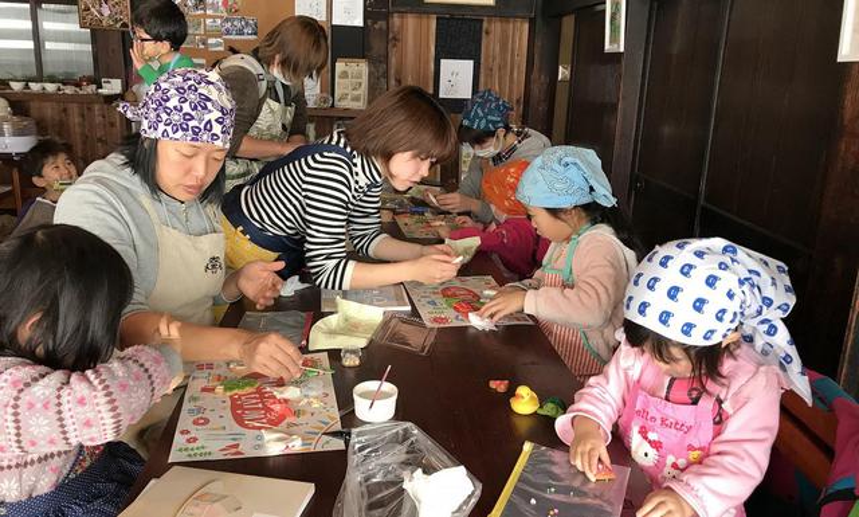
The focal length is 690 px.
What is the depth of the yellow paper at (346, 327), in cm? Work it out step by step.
Edge pixels: (314, 324), (381, 324)
Real size: about 18.8 cm
Size in pixels = 381 - 314 = 67 px
Distance from the camera = focal length * real size / size in pixels = 690 * 18.8 / 67 = 193.6 cm
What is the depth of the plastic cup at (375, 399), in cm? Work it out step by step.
Edge pixels: (352, 397), (397, 397)
Real size: about 9.6 cm
Size in pixels = 397 - 352 = 45 px
Distance from the camera = focal length * real size / size in pixels = 690 * 9.6 / 45 = 147.2 cm
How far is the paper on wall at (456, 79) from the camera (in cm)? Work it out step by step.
Edge pixels: (456, 59), (456, 99)
Real size: about 32.3 cm
Size in pixels = 99 - 59 = 40 px
Distance from the camera = focal length * real size / size in pixels = 690 * 32.3 / 40 = 557.2 cm
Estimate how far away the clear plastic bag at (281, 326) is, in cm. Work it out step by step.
Edge pixels: (244, 313), (308, 333)
Real size: about 19.7 cm
Size in pixels = sqrt((308 - 244)^2 + (333 - 313)^2) = 67 px
Distance from the camera = focal length * real size / size in pixels = 690 * 19.7 / 67 = 202.9 cm
